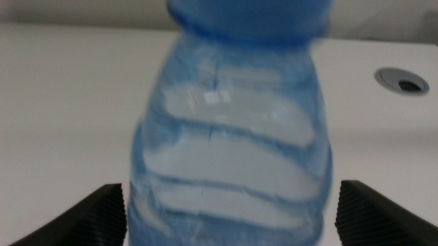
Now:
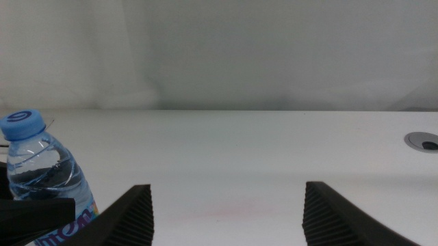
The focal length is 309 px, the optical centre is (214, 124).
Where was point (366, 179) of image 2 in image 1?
[341, 136]
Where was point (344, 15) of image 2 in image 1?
out of view
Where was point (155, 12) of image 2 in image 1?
out of view
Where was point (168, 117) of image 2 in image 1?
[29, 36]
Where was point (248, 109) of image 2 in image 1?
[163, 31]
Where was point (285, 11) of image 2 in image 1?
out of view
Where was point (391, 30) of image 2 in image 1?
out of view
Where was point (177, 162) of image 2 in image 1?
[31, 113]
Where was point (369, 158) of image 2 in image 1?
[338, 103]
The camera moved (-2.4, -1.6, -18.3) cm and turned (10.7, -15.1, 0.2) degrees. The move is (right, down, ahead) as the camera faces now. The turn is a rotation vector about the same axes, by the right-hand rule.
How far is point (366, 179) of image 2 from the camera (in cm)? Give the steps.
Match in image 1: (341, 136)
Lens distortion: small
Without the rotation = (341, 136) rotated by (-10.7, 15.1, -0.2) degrees = (457, 202)
Parallax in x = 457 − 366 = 91 px
Pixels from centre = 457 − 214 = 243 px
Depth = (focal length × move right − pixels from centre × move ahead) / parallax = (309 × (-2.4) − 243 × (-18.3)) / 91 = (-741.6 − (-4446.9)) / 91 = 3705.3 / 91 = 40.7 cm
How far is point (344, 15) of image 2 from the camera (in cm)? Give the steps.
Match in image 1: out of view, so can't triangulate
Estimated depth ≈ 50.5 cm
